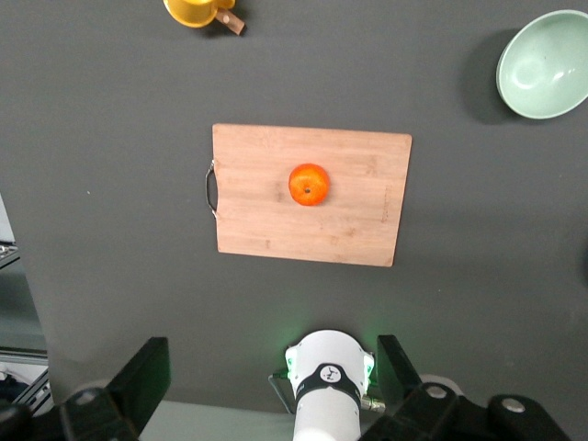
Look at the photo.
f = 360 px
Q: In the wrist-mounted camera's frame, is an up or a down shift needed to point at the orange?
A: Nudge it up.
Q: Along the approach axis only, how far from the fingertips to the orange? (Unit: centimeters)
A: About 40.6 centimeters.
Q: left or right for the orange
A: Right for the orange.
